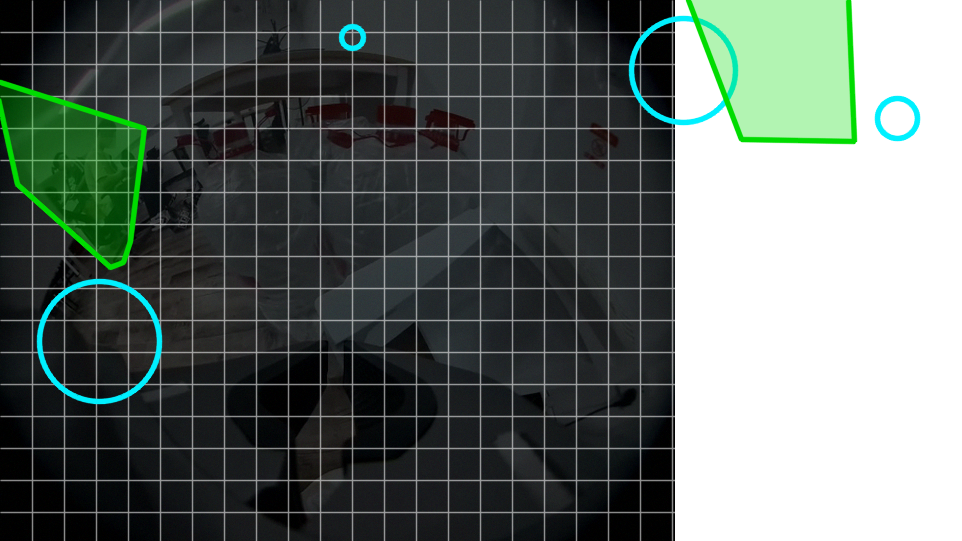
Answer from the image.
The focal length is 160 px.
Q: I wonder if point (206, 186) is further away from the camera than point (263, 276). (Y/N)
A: N
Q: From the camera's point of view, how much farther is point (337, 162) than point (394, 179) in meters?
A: 0.031 m
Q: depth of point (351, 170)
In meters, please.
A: 0.207 m
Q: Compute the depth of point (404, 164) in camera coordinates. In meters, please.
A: 0.183 m
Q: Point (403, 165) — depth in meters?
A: 0.183 m
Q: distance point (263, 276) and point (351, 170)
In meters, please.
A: 0.253 m
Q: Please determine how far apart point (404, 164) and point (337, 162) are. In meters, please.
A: 0.100 m
